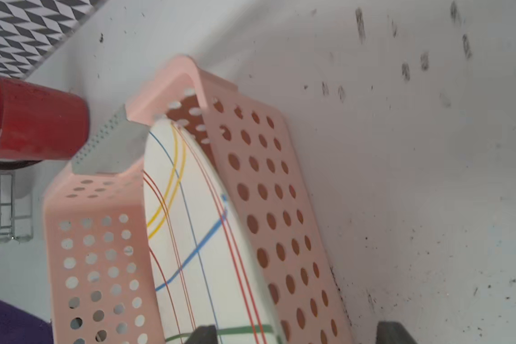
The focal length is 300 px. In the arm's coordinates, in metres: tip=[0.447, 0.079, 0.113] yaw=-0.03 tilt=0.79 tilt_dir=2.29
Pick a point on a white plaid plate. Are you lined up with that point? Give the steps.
White plaid plate: at (197, 254)
Going straight down, the gripper lands at: (273, 332)
Offset right in the image ≈ -0.062 m
Offset up in the image ≈ 0.011 m
Image right, in the arm's axes = (cos(yaw), sin(yaw)) = (cos(-0.03), sin(-0.03)) = (1.000, -0.030)
Image up, in the arm's axes = (-sin(yaw), cos(yaw)) = (0.030, 1.000)
Move = offset right * image right + offset up * image up = -0.062 * (1.000, -0.030) + 0.011 * (0.030, 1.000) = (-0.062, 0.013) m
Target = tip + move = (0.447, 0.079) + (-0.062, 0.013) = (0.385, 0.092) m
Length of the move = sqrt((-0.062)^2 + 0.013^2) = 0.063 m
Lined up (within 0.02 m)? 0.063 >= 0.02, so no
